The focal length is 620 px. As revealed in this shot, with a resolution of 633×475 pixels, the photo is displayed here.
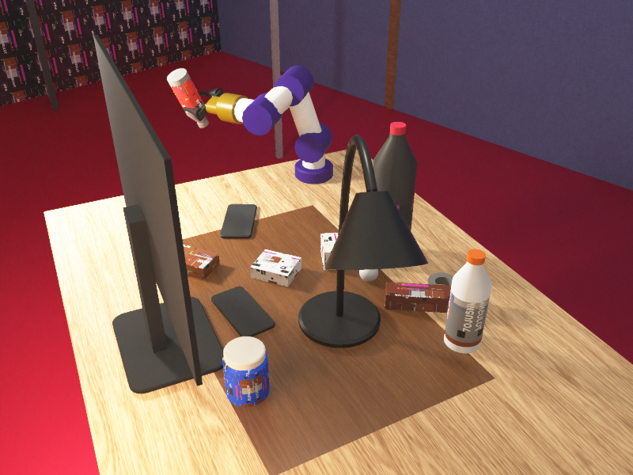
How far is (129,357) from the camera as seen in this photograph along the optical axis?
1.10 metres

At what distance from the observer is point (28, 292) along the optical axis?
2.42 metres

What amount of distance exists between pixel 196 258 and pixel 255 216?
241mm

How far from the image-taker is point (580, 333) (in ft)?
3.84

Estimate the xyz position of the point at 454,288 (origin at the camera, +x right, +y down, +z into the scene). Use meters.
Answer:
(0.237, 0.088, 1.074)

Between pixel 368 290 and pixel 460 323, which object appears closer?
pixel 460 323

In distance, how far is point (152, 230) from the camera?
3.050 ft

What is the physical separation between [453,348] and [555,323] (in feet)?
0.73

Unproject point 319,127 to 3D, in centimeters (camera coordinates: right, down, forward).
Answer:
(0.7, -28.8, 163.0)

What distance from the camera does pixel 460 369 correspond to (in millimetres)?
1091

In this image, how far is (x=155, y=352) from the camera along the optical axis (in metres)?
1.11

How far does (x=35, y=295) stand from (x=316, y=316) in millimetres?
1630

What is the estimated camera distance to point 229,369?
0.98 meters

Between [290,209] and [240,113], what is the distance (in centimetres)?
27.2

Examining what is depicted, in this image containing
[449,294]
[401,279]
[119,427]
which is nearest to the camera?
[119,427]

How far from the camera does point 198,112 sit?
163.6 cm

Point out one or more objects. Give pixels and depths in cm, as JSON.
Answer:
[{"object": "bottle", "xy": [187, 93], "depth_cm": 165.4}, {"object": "ball", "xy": [369, 275], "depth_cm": 128.1}, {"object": "box", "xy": [200, 261], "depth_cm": 131.9}]
